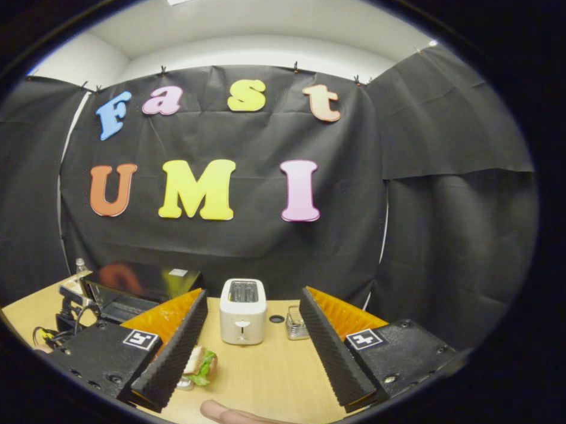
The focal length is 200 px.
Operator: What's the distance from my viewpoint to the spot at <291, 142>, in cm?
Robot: Depth: 81.9 cm.
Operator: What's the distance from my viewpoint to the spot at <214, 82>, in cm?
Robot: Depth: 76.0 cm.
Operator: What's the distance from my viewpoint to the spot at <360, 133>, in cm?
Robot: Depth: 84.2 cm.
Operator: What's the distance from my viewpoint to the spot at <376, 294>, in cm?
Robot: Depth: 78.7 cm.
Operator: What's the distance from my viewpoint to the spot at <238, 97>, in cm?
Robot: Depth: 79.2 cm.
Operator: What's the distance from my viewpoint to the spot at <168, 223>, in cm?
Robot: Depth: 73.4 cm.
